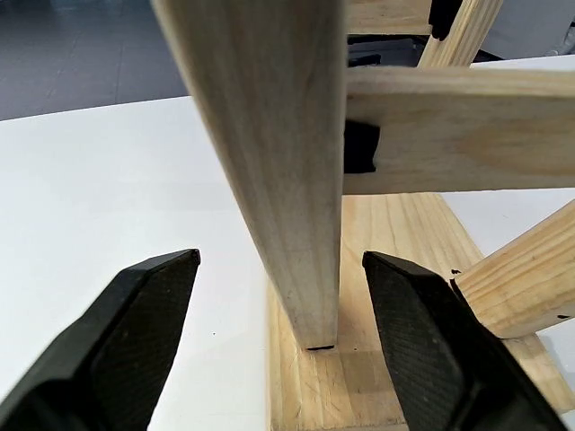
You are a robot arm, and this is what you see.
camera to pixel (x=315, y=322) distance pls
Answer in cm. Answer in JSON.
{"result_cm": 11.4}

Depth ordering question: pixel (x=403, y=283) in front of pixel (x=555, y=365) relative to the camera? Answer in JSON.
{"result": true}

Checking: how far is pixel (x=551, y=392) from my camera right now, in cm? Answer in JSON.
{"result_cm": 14.2}

what depth is pixel (x=131, y=292) at
Answer in cm. Answer in JSON.
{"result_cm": 6.4}

Does pixel (x=272, y=381) lie beyond 20 cm of the camera? Answer in JSON.
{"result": false}

Please estimate how far pixel (x=403, y=283) lies from pixel (x=551, y=392). Answer in cm. Answer in JSON.
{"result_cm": 15.0}

